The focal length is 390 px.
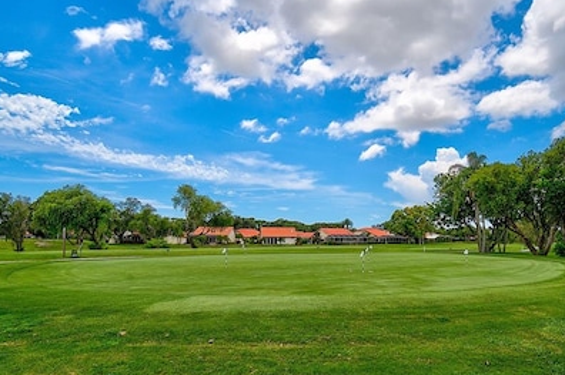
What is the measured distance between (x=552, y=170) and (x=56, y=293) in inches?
1294

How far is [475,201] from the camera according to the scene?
39.8 meters

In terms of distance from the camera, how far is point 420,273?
50.7 ft

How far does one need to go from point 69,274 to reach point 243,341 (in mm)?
14885

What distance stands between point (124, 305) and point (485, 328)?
7.65 meters

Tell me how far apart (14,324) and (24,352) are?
228 cm

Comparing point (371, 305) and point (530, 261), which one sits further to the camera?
point (530, 261)

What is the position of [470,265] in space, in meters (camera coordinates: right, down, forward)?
(9.70, 4.10, 18.91)

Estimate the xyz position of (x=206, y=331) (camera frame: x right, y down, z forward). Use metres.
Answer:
(-1.30, 2.51, 6.53)

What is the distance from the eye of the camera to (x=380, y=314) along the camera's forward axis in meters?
7.36

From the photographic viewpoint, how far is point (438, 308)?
7.70m

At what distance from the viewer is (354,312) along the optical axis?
24.7ft

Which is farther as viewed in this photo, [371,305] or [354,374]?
[371,305]

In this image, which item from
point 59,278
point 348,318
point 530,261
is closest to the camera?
point 348,318

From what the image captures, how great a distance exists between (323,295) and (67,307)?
236 inches

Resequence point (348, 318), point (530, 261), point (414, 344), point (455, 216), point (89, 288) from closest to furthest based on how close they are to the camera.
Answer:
point (414, 344) → point (348, 318) → point (89, 288) → point (530, 261) → point (455, 216)

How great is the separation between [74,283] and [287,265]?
1023 cm

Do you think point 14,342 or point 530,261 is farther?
point 530,261

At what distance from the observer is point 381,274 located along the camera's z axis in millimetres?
15324

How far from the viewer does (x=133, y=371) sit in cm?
483

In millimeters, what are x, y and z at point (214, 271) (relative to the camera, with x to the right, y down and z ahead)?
(-3078, 3987, 17771)

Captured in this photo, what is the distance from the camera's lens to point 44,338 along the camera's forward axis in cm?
649

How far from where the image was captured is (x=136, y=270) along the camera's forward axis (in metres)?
19.8
